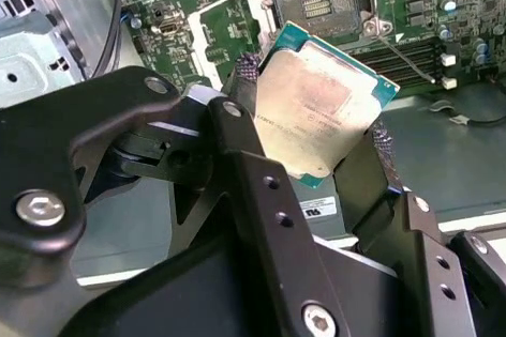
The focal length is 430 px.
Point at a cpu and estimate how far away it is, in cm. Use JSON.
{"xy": [320, 108], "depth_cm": 14.3}
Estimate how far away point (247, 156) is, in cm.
9.1
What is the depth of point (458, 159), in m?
0.281
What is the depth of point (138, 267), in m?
0.256
